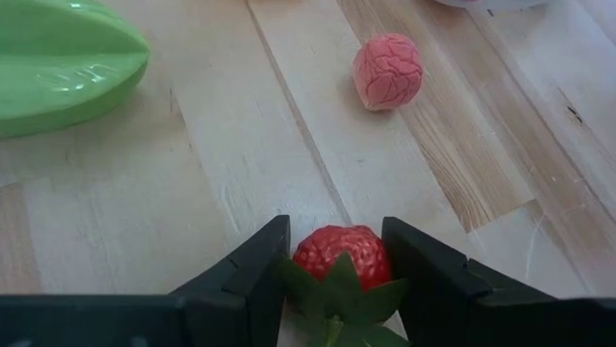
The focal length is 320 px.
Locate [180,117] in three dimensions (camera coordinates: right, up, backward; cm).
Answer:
(-4.7, 2.0, -11.8)

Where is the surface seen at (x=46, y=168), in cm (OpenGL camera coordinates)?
(-8.3, 0.2, -10.1)

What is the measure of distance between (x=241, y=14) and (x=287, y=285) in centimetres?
11.7

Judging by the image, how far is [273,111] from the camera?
0.13 metres

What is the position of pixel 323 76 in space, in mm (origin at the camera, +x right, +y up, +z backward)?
(7, 42, -141)

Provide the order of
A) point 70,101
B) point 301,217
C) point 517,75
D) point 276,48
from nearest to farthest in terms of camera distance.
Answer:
point 70,101
point 301,217
point 276,48
point 517,75

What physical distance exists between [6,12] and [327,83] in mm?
103

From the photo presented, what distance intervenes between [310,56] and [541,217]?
125mm

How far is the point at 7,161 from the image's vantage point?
10.0 centimetres

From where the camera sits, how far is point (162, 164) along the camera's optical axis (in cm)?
11.1

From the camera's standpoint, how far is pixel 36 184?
0.325ft

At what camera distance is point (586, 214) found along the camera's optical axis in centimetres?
14.9

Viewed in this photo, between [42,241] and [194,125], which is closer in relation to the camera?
[42,241]

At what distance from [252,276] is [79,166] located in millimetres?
78

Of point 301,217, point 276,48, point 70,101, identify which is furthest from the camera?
point 276,48

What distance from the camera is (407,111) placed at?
145mm

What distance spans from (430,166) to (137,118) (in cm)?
11.6

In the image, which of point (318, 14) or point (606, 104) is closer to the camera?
point (318, 14)

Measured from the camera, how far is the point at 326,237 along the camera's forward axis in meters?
0.09

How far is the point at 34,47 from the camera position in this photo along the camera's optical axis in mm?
83

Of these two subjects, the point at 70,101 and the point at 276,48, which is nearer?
the point at 70,101

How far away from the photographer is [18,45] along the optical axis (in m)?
0.08

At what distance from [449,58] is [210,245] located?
0.476ft
